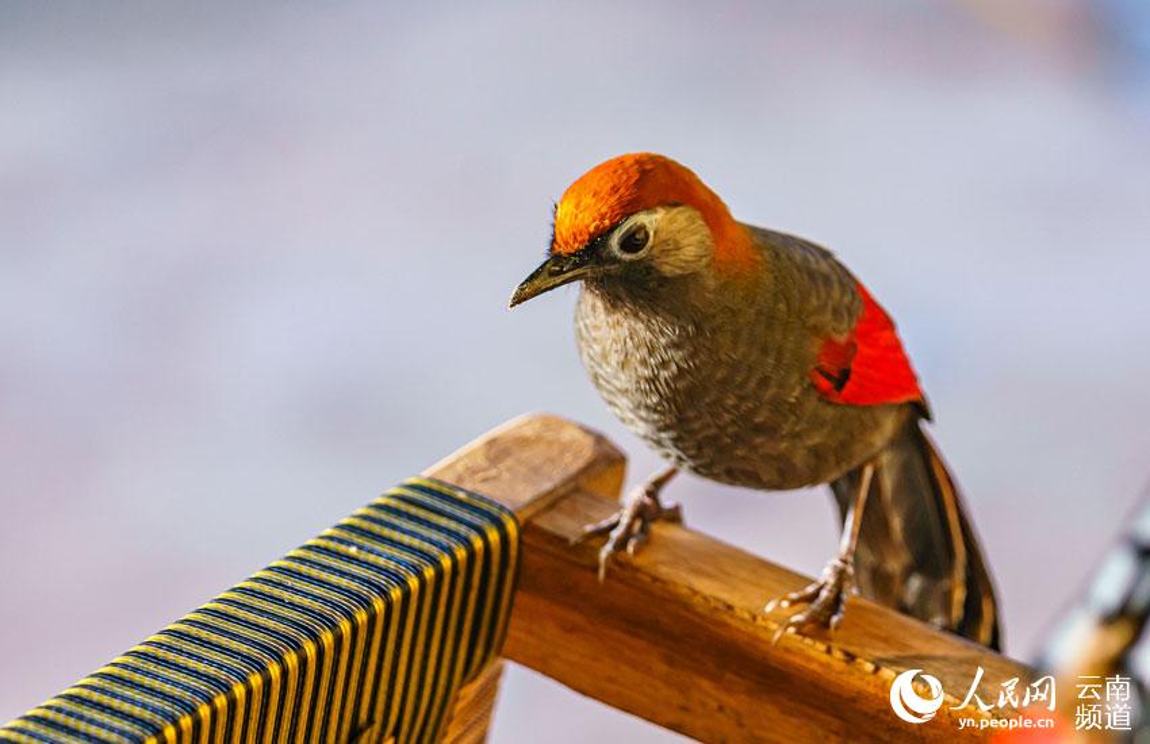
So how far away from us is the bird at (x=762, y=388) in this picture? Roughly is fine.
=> 27 inches
